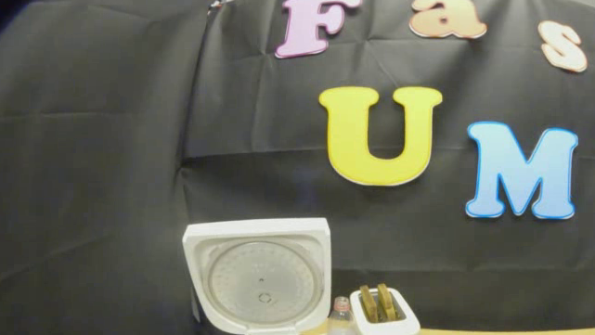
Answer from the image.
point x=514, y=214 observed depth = 704 millimetres
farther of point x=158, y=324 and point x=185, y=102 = Point x=185, y=102
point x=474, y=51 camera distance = 801 millimetres
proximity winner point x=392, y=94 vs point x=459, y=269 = Point x=459, y=269
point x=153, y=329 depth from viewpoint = 829 millimetres
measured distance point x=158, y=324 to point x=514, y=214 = 1289 millimetres
